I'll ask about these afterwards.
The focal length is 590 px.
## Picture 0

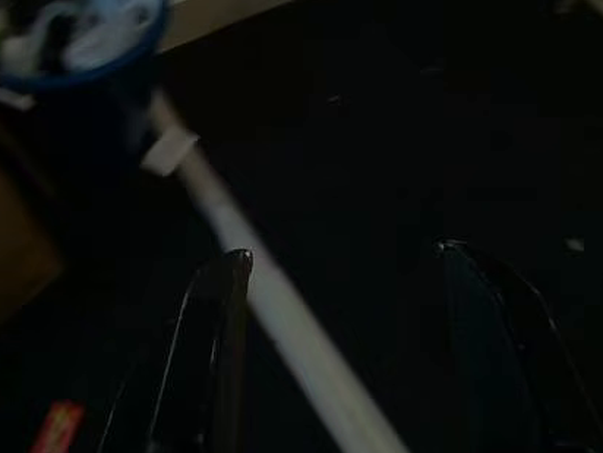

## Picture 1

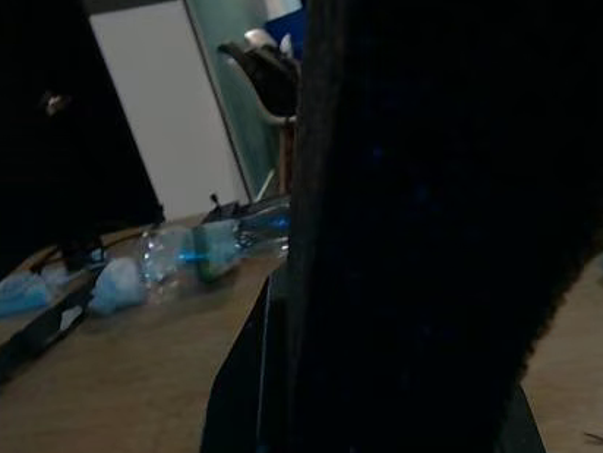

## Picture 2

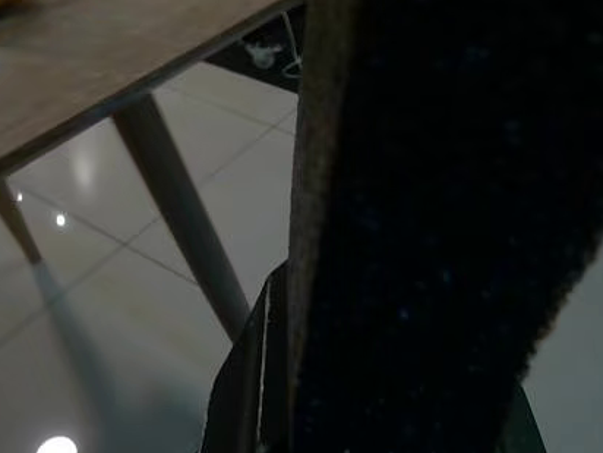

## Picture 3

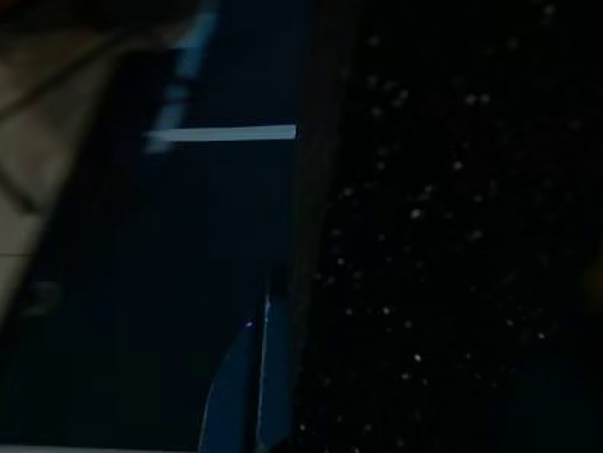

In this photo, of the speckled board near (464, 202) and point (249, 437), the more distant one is point (249, 437).
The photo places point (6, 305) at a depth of 101.2 centimeters.
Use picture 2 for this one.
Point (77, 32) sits 42.2 centimeters from the camera.
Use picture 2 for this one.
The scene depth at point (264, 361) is 7.6 centimeters.
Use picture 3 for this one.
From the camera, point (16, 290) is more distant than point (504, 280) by 97.4 centimeters.
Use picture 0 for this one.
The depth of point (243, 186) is 90.8 centimeters.
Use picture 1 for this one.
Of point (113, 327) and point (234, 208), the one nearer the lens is point (113, 327).
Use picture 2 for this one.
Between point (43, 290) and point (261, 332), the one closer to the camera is point (261, 332).
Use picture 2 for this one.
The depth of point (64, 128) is 33.9 centimeters.
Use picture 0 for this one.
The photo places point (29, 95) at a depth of 66.0 centimeters.
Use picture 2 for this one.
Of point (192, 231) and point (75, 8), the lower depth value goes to point (75, 8).
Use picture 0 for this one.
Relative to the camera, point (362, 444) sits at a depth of 72.2 centimeters.
